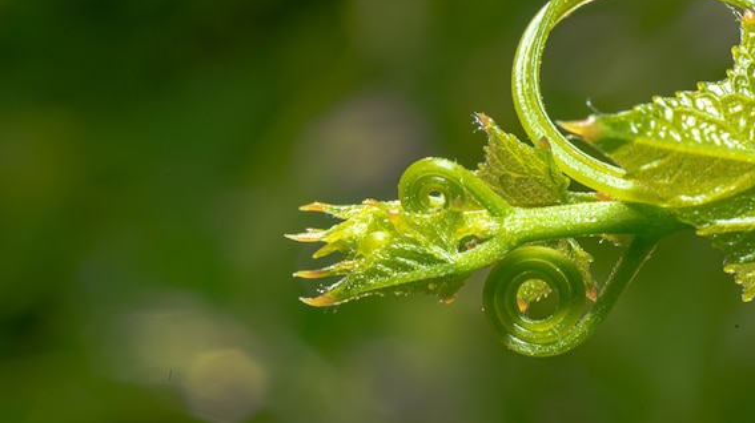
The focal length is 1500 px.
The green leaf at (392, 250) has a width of 0.7 cm.
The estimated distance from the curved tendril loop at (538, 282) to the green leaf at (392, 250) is 1.3 cm.
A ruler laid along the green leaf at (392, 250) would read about 1.5 cm.
